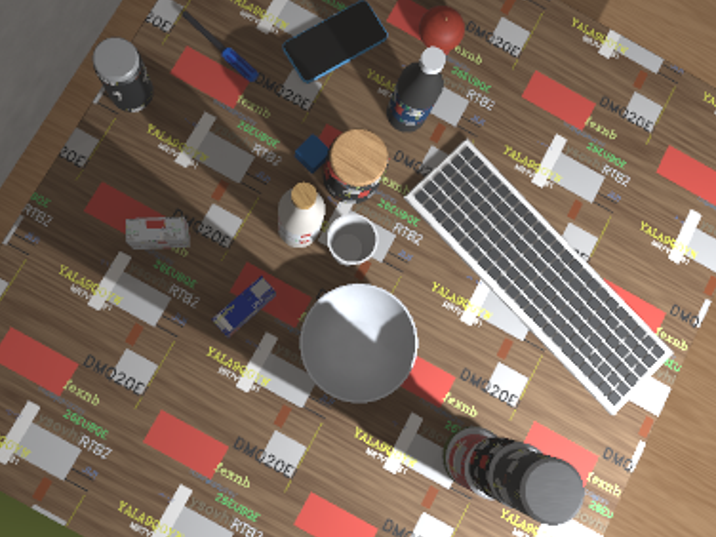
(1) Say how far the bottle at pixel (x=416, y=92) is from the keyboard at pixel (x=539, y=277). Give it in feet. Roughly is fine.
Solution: 1
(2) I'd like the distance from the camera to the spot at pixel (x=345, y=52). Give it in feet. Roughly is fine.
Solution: 4
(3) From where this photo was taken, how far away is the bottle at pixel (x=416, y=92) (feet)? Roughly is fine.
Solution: 4
